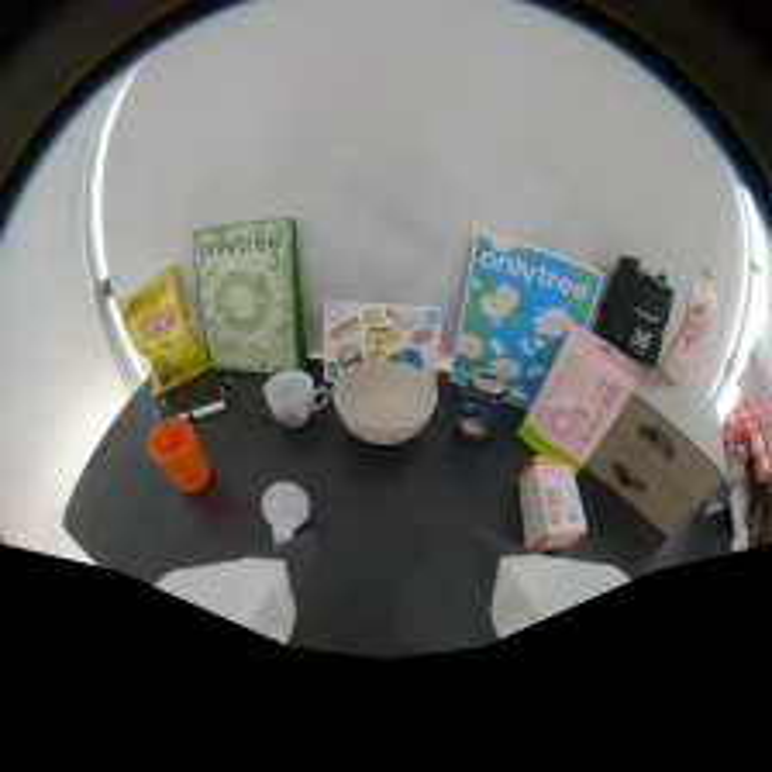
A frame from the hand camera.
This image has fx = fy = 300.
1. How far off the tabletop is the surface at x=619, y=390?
Approximately 6.2 in.
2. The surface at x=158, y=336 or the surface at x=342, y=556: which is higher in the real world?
The surface at x=158, y=336.
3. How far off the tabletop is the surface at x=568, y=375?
Approximately 5.3 in.
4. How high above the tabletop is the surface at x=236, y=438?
Approximately 0.0 in.
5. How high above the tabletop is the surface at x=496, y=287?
Approximately 8.1 in.
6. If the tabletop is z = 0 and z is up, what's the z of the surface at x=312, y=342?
Approximately 1.7 in.
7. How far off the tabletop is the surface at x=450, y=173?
Approximately 14.6 in.
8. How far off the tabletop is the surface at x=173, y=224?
Approximately 12.4 in.
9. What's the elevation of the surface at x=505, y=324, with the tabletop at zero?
Approximately 5.9 in.
